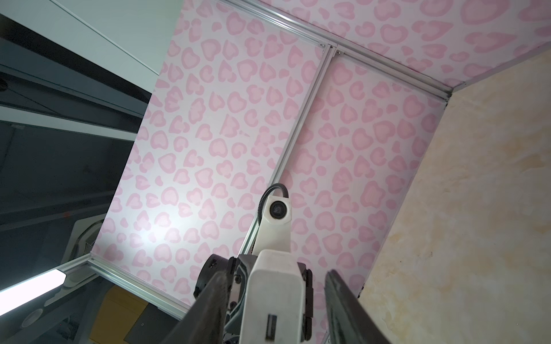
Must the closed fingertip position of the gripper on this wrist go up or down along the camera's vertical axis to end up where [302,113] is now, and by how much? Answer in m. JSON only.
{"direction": "up", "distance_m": 0.241}

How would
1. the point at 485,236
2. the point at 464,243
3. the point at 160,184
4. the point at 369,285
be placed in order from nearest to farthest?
the point at 485,236 < the point at 464,243 < the point at 369,285 < the point at 160,184

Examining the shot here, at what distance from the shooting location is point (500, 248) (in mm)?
309

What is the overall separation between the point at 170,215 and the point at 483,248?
0.85 metres

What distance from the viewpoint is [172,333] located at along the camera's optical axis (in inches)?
2.40

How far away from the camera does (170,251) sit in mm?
735

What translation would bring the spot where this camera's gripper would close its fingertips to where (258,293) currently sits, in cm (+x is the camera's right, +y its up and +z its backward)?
(-0.7, -1.2, -1.3)

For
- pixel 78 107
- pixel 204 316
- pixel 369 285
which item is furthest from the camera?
pixel 78 107

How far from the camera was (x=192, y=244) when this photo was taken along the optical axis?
728 mm

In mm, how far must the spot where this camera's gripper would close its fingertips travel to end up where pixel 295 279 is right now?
19

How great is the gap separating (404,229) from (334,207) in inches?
8.46

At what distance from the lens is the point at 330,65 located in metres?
0.68

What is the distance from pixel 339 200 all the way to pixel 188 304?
67.7 cm

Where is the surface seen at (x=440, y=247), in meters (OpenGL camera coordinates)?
(0.356, -0.149, -0.411)

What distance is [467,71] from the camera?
0.53 m

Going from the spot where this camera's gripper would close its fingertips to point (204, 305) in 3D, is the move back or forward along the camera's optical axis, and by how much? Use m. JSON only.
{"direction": "back", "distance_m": 0.023}

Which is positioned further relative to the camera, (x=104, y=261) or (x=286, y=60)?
(x=104, y=261)

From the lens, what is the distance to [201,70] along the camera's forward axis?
71.1 centimetres

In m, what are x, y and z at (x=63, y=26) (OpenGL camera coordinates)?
(-1.349, 0.883, -1.234)

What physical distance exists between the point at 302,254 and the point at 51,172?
2.65 m

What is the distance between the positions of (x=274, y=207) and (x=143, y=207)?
0.71 metres

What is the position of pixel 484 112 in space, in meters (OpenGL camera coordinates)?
(0.485, 0.131, -0.442)

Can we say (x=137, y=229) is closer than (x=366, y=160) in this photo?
No

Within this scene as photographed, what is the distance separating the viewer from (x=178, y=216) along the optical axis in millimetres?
730

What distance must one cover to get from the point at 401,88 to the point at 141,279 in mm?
1157

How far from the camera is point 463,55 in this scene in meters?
0.50

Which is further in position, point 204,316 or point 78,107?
point 78,107
